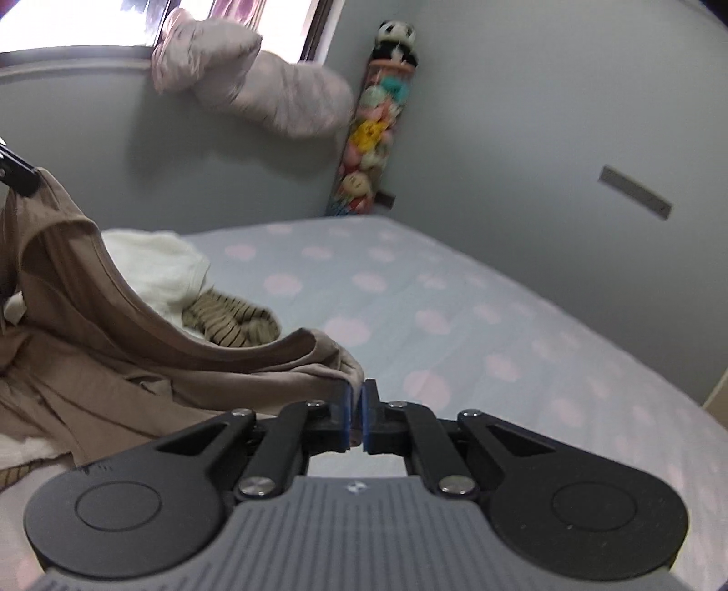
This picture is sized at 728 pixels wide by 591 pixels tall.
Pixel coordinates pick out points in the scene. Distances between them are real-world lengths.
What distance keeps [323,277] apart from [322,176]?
4.349 ft

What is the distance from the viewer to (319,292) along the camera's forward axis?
0.571m

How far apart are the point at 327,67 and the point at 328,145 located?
43.6 cm

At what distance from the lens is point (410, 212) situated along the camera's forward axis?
178.8cm

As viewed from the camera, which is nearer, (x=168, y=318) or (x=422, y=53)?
(x=168, y=318)

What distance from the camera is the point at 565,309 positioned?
4.570ft

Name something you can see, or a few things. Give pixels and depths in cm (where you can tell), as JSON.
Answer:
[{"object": "tan shirt", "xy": [82, 309]}, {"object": "dotted bed", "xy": [500, 328], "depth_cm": 64.0}, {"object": "striped garment", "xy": [227, 318], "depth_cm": 39.9}, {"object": "white garment", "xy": [154, 268], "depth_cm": 38.6}]

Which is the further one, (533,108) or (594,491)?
(533,108)

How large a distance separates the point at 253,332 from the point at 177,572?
0.368 m

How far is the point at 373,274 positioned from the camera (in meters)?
0.690

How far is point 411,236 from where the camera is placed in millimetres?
1010

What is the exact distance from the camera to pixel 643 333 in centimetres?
116.1

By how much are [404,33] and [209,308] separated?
177.2 cm

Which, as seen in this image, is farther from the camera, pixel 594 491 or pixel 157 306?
pixel 157 306

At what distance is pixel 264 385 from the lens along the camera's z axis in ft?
0.530

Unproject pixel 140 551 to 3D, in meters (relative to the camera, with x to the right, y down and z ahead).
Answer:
(-0.034, 0.038, 0.034)

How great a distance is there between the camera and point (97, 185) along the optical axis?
2.975ft

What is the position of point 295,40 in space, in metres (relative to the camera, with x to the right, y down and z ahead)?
(-0.330, -1.362, 1.312)
